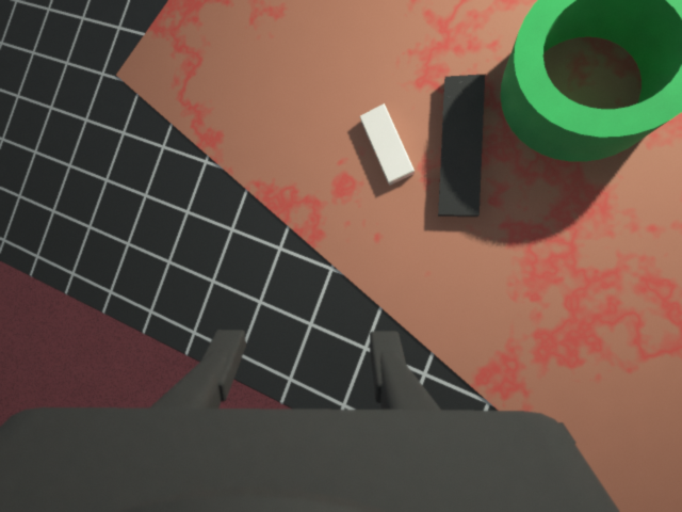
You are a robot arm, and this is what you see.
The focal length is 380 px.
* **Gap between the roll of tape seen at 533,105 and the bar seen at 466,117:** 0.013 m
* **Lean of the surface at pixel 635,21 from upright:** 0 degrees
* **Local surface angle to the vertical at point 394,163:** 90 degrees
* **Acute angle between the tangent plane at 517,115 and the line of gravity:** 0 degrees
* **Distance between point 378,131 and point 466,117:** 0.066 m
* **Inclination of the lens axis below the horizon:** 76 degrees
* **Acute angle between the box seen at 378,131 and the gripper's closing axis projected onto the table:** 67 degrees
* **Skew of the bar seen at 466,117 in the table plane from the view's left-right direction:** 86 degrees
